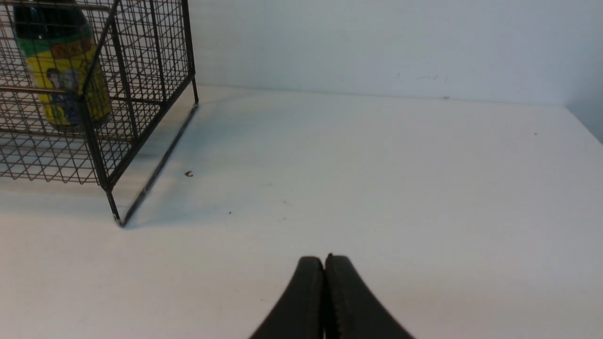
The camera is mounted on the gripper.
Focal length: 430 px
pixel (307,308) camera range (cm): 9
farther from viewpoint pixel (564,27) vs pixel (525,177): pixel (564,27)
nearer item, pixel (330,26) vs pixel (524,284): pixel (524,284)
